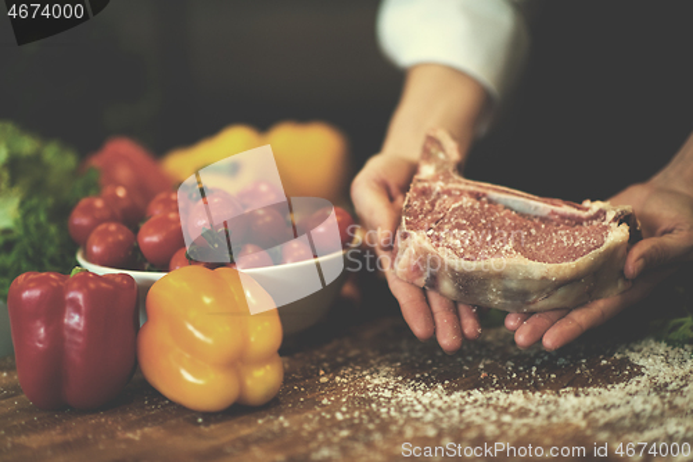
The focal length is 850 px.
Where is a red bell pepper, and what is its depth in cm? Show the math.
Pixel: (74, 336)
Edge pixels: (74, 271), (74, 407)
Size in the image = 407 − 271 = 136 px
Real size ≈ 8.6 cm
Depth = focal length × real size ÷ size in the image = 850 × 8.6 ÷ 136 = 53.8 cm
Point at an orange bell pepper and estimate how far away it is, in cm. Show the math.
Pixel: (211, 340)
Edge pixels: (154, 285), (270, 398)
Size in the image = √((270 − 154)² + (398 − 285)²) = 162 px
Real size ≈ 10.3 cm
Depth = focal length × real size ÷ size in the image = 850 × 10.3 ÷ 162 = 54.0 cm
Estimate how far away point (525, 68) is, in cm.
86.3
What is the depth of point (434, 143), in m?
0.682
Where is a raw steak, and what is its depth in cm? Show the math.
Pixel: (507, 242)
Edge pixels: (402, 217), (621, 267)
Size in the image = √((621 − 402)² + (267 − 217)²) = 225 px
Real size ≈ 15.3 cm
Depth = focal length × real size ÷ size in the image = 850 × 15.3 ÷ 225 = 57.8 cm
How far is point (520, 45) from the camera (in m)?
0.840
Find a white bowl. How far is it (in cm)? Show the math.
Pixel: (270, 274)
Edge pixels: (79, 262), (334, 296)
Size in the image = √((334 − 79)² + (296 − 262)²) = 257 px
Real size ≈ 18.6 cm
Depth = focal length × real size ÷ size in the image = 850 × 18.6 ÷ 257 = 61.5 cm
